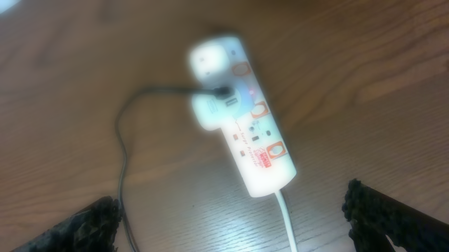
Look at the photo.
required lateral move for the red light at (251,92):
right
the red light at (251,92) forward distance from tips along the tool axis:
0.20 metres
